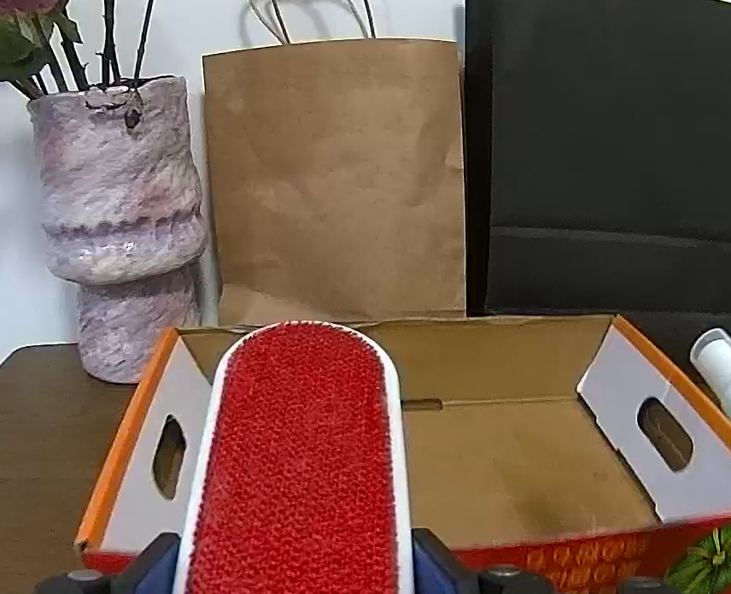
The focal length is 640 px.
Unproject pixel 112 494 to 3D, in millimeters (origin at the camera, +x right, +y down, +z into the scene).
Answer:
(-112, 86, 256)

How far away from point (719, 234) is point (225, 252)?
1.350 feet

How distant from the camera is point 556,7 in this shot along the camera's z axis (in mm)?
416

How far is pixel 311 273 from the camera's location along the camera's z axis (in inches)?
20.01

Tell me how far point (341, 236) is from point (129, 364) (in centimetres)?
19.7

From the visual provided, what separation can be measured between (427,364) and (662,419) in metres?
0.170

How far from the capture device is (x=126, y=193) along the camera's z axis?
42.8 cm

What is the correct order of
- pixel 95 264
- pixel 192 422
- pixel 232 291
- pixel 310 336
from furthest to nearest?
pixel 232 291, pixel 95 264, pixel 192 422, pixel 310 336

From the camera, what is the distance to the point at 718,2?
408 millimetres

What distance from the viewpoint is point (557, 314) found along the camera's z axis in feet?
1.583

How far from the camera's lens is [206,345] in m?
0.430

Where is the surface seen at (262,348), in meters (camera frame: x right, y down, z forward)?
(-0.029, 0.014, 0.180)

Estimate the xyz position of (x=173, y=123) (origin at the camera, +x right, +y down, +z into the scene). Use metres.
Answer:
(-0.138, -0.132, 0.447)

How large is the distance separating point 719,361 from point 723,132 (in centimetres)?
32.5

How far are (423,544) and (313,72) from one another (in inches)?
16.38

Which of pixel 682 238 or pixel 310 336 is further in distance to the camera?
pixel 682 238

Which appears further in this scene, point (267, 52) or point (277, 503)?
point (267, 52)

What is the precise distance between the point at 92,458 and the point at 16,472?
56 millimetres

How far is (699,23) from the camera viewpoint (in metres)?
0.414

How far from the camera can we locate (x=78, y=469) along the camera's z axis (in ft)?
1.253

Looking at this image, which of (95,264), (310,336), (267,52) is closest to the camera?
(310,336)

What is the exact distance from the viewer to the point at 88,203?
1.388 ft

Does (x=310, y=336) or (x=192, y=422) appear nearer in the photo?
(x=310, y=336)
